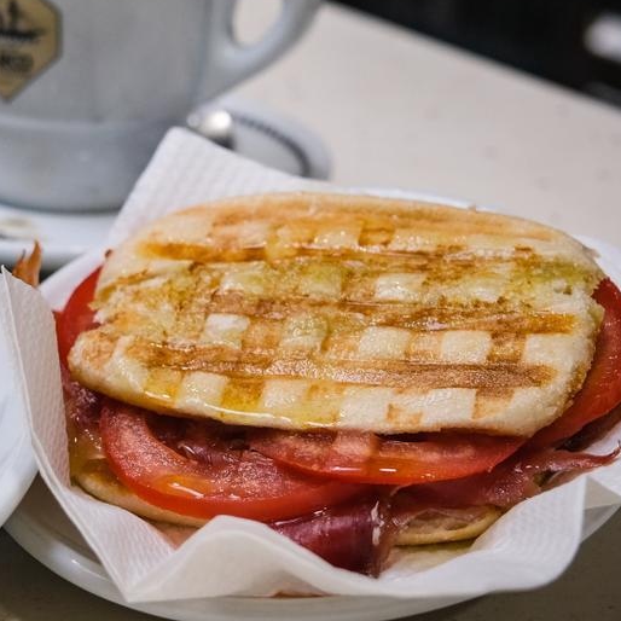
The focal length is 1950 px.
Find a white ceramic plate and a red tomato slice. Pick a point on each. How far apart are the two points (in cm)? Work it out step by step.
White ceramic plate: at (353, 610), depth: about 40.1 cm
Red tomato slice: at (384, 456), depth: about 42.3 cm
Difference in the image plane: about 3.2 cm
Depth difference = 42.3 - 40.1 = 2.2 cm
Total distance = sqrt(difference in the image plane^2 + depth difference^2) = sqrt(3.2^2 + 2.2^2) = 3.9 cm
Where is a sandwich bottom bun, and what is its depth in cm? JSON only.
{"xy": [408, 532], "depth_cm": 42.2}
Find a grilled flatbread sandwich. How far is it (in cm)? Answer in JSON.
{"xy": [342, 367], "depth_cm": 44.6}
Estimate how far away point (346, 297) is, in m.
0.470
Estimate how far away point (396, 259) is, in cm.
48.3
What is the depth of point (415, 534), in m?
0.422
